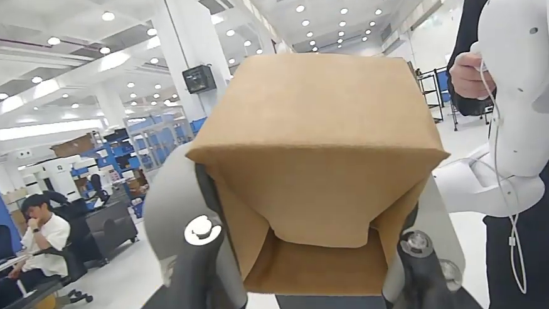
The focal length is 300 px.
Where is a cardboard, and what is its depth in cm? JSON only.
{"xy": [318, 151], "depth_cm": 9.4}
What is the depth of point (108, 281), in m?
3.136
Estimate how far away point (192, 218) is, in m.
0.090
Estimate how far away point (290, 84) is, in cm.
11.6
